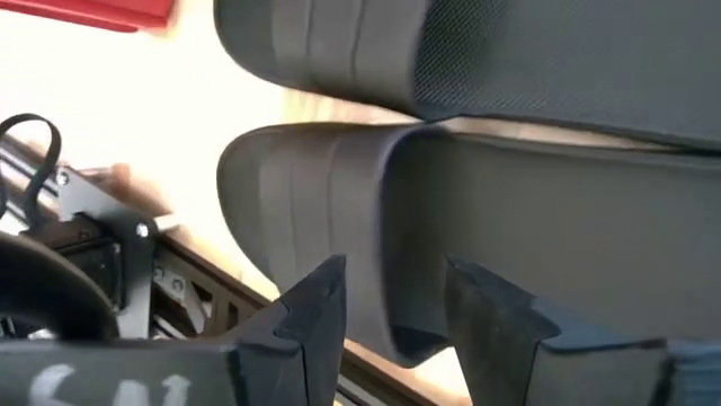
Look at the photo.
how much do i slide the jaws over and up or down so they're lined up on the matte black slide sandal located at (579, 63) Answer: right 64mm; up 59mm
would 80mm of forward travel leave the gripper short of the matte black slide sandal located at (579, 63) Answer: no
